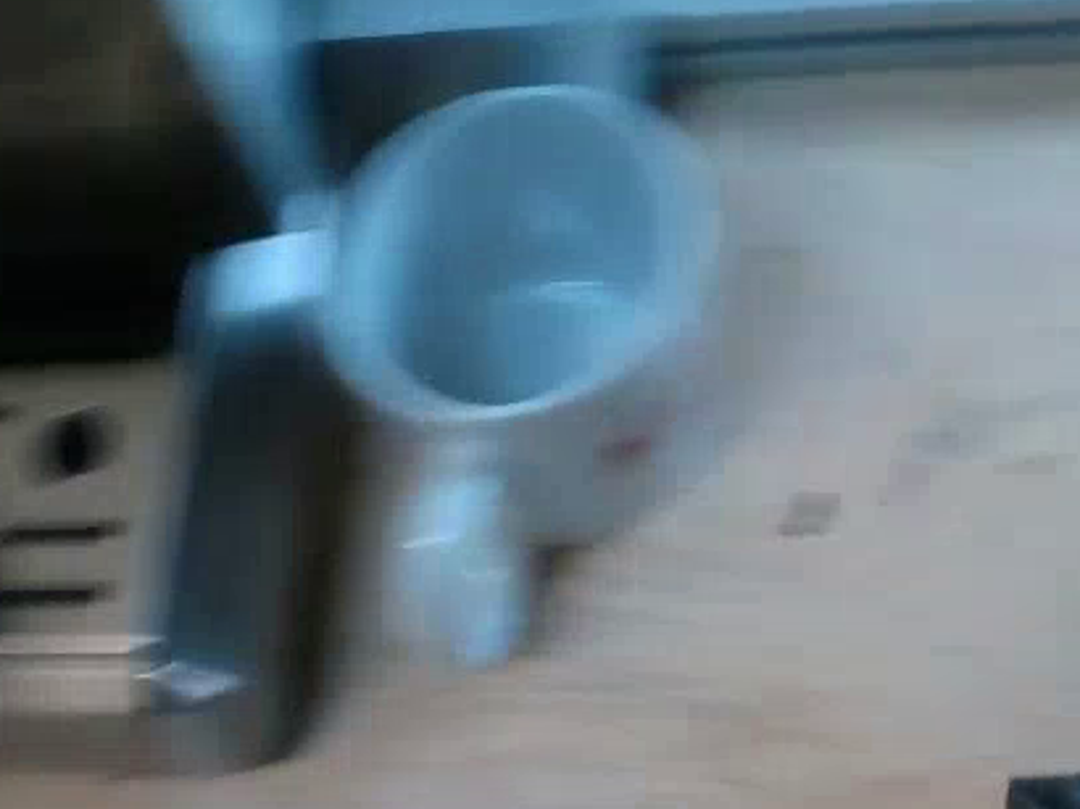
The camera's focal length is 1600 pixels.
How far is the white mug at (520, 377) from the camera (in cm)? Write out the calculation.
True size ~ 14.5 cm
Endpoints: (520, 88), (520, 644)
Apparent size = 644 - 88 = 556 px
Distance from the camera = focal length * true size / apparent size = 1600 * 14.5 / 556 = 41.7 cm
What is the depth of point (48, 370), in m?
0.426
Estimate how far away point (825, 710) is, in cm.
41.1
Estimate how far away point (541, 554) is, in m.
0.440
